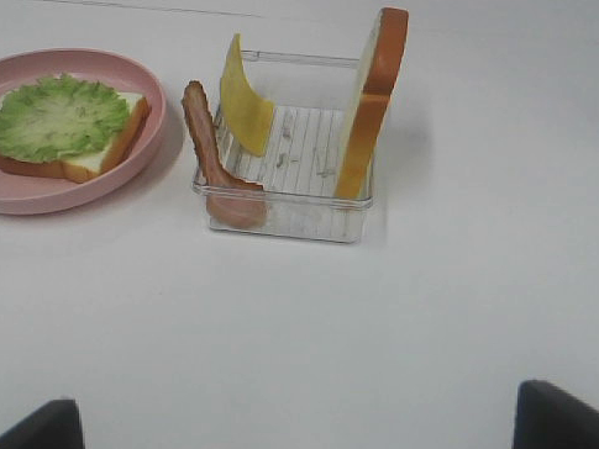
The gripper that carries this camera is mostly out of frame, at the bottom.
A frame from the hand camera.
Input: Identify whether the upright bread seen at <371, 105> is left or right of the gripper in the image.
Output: right
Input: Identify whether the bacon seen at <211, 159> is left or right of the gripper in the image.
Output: left
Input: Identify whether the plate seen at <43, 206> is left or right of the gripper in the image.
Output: left
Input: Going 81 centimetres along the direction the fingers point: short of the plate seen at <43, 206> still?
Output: no
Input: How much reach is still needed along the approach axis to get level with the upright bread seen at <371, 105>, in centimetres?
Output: 33.8 centimetres
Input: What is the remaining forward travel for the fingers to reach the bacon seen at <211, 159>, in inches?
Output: 14.0 inches
